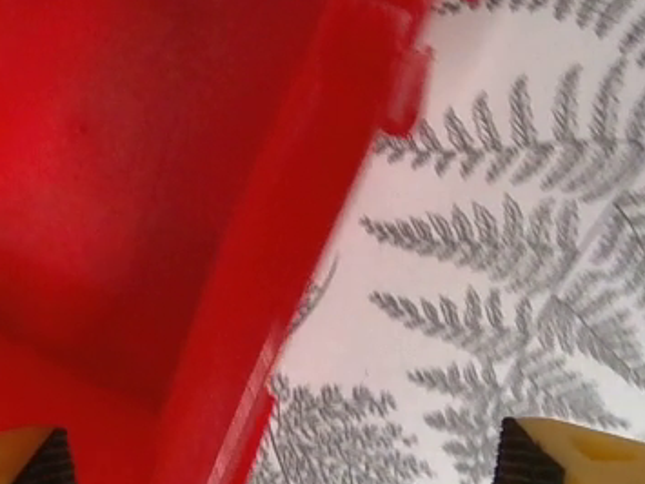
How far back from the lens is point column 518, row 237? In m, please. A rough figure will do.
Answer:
About 0.15 m
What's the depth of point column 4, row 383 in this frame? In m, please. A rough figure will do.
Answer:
About 0.17 m
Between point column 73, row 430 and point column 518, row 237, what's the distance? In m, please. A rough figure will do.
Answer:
About 0.11 m
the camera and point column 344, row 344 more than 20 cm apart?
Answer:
No
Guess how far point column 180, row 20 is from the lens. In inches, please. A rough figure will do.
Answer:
About 6 in
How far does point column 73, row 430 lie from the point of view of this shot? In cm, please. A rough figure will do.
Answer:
About 17 cm
